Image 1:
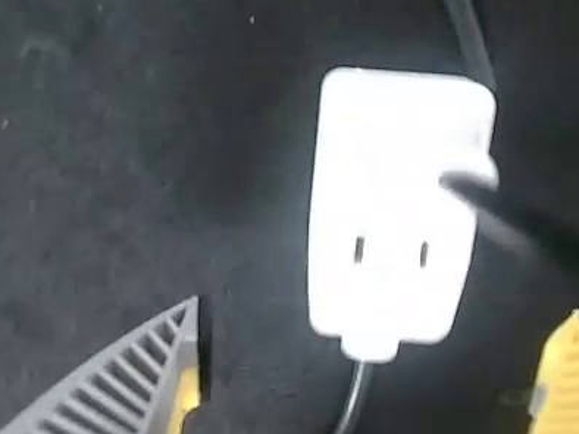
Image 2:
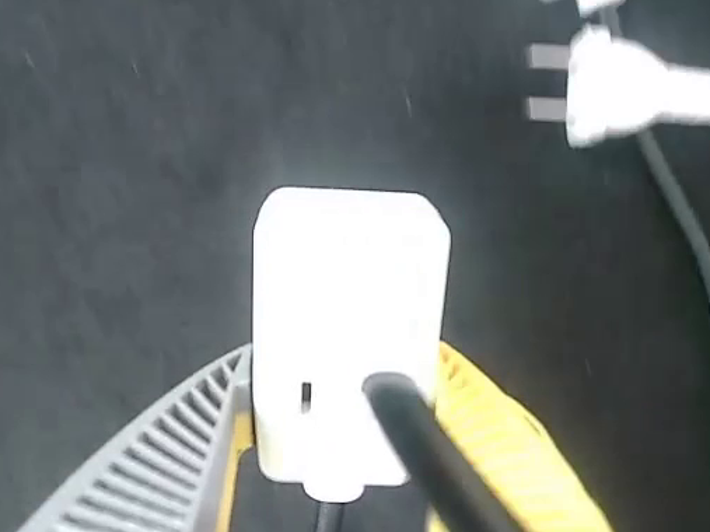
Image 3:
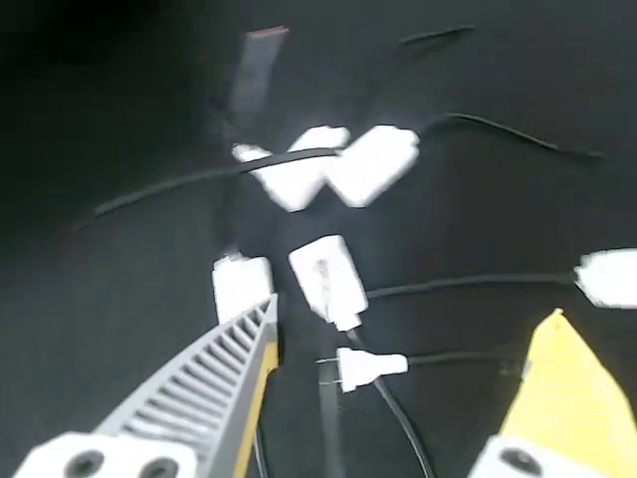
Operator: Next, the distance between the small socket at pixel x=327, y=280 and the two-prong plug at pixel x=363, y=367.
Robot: 0.056 m
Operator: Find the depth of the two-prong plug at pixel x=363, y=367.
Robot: 0.268 m.
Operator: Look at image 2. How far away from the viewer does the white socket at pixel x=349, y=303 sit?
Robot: I'd say 0.104 m.
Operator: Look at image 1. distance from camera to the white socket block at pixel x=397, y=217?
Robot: 0.124 m or so.
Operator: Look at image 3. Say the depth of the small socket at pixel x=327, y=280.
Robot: 0.280 m from the camera.
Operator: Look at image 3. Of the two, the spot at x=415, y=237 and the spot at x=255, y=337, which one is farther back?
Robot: the spot at x=415, y=237
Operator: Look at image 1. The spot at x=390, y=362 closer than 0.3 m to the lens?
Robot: yes
